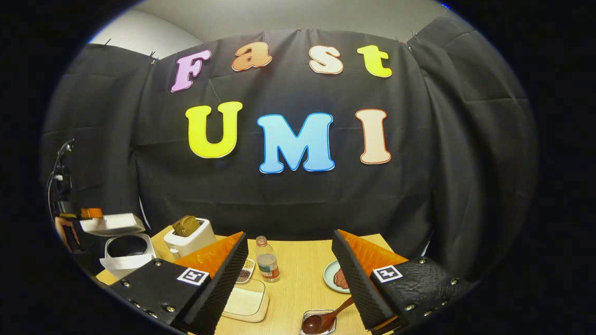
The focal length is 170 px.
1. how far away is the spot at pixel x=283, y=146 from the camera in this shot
79 centimetres.
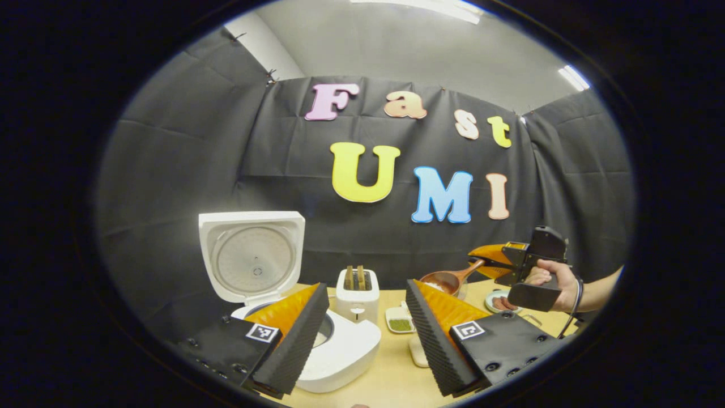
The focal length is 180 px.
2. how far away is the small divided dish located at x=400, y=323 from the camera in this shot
51 centimetres.
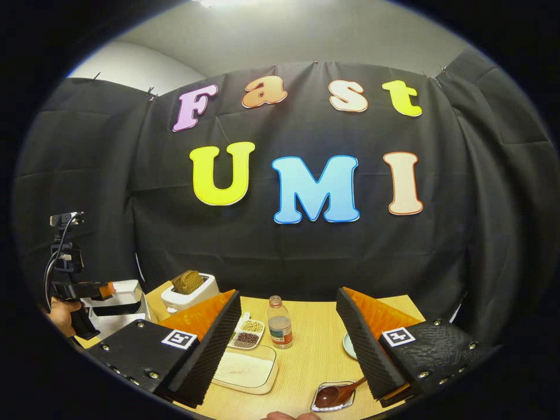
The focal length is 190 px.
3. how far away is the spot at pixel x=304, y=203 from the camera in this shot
77 centimetres.
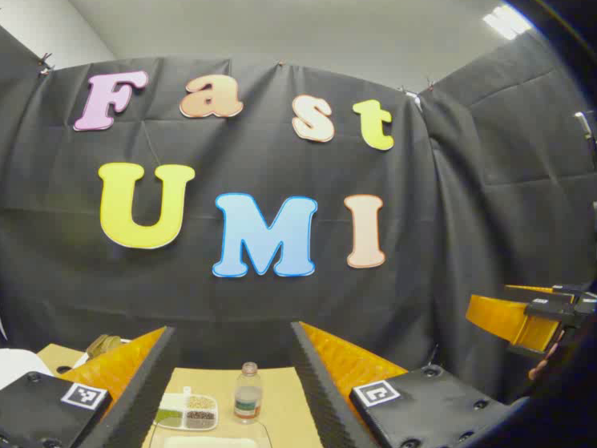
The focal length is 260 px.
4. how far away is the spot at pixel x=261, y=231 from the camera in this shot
86 centimetres.
